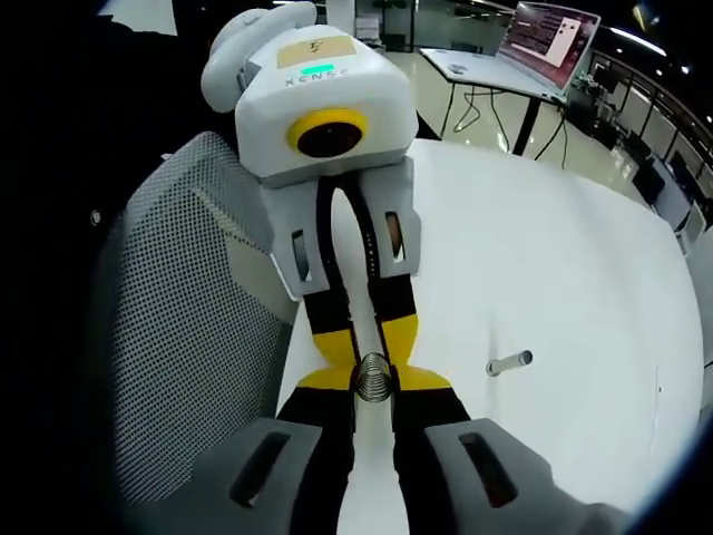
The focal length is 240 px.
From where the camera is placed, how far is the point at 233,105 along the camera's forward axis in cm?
6.9

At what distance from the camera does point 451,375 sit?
185mm

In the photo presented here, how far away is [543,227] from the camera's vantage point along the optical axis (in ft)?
0.88

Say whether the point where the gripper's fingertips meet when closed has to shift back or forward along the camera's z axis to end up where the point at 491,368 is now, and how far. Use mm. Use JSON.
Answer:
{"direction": "forward", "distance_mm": 54}

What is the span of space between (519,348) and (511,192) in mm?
244

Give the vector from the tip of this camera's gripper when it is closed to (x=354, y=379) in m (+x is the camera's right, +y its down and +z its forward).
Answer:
(-0.009, -0.008, -0.024)

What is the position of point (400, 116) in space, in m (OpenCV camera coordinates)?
(0.012, -0.050, 0.069)

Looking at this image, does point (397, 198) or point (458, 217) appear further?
point (458, 217)

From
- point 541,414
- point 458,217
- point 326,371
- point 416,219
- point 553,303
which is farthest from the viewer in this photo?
point 458,217

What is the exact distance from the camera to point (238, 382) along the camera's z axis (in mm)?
179

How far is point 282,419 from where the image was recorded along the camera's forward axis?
0.199ft

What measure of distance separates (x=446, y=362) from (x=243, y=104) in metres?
0.23

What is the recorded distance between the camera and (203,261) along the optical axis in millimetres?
163

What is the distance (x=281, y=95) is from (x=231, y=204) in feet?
0.55

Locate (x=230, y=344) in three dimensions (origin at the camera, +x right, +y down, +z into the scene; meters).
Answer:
(-0.123, 0.074, 0.181)

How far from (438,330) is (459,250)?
3.93 inches

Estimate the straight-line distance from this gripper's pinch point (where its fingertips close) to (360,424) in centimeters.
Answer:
8.5

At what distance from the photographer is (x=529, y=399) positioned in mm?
158

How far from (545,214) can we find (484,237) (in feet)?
0.47

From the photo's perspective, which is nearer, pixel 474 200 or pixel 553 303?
pixel 553 303

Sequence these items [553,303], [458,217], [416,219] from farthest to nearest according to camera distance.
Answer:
[458,217], [553,303], [416,219]

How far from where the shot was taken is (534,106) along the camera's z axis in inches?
16.66

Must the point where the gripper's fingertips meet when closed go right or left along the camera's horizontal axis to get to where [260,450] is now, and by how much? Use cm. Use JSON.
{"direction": "left", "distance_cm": 3.2}

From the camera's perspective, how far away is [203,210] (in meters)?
0.16

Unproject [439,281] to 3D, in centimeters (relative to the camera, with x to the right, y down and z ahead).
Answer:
(7.7, 1.8, 23.7)

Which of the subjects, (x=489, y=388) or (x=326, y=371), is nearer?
(x=326, y=371)

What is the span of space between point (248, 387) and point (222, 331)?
0.206 ft
